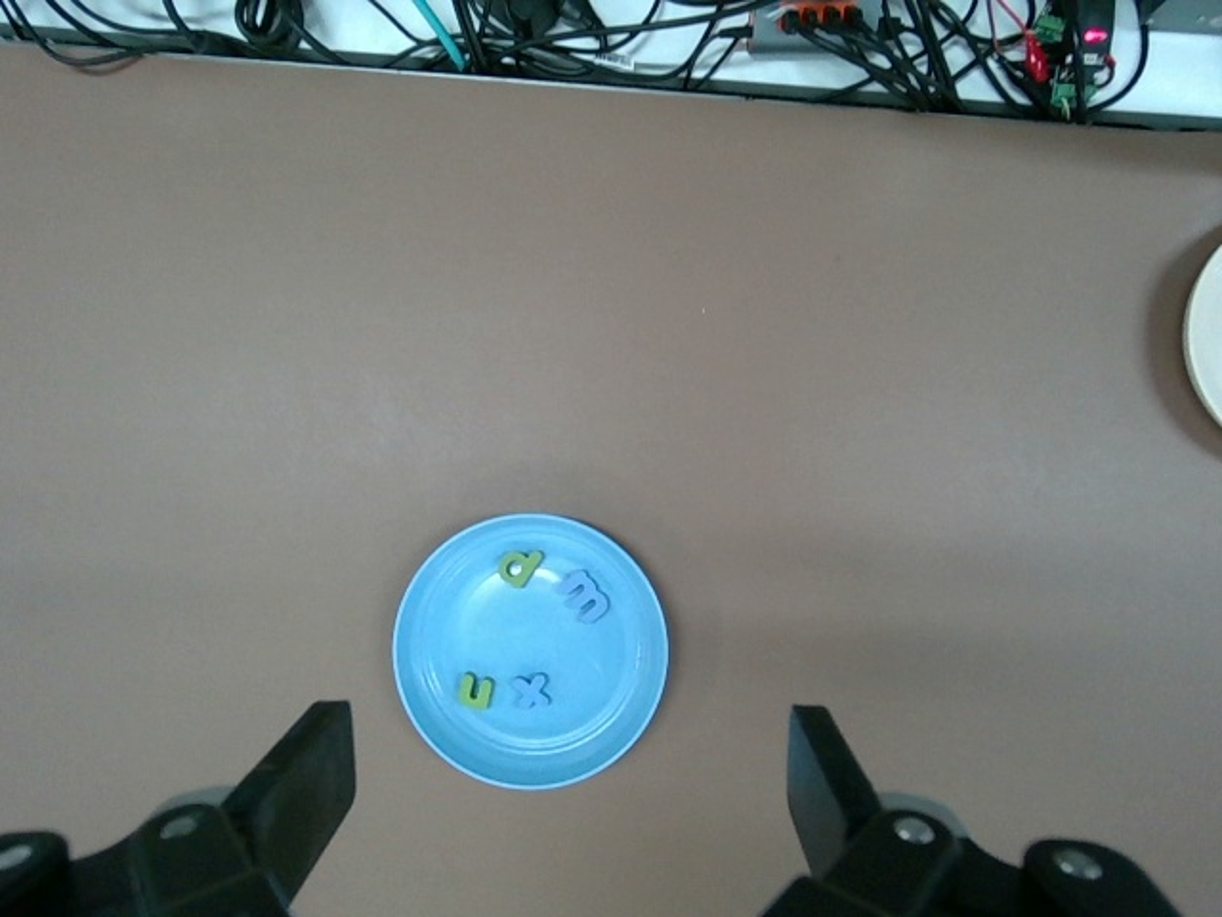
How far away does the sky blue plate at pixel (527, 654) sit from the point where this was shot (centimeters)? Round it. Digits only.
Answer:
55
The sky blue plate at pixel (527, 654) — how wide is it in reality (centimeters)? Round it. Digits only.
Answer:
20
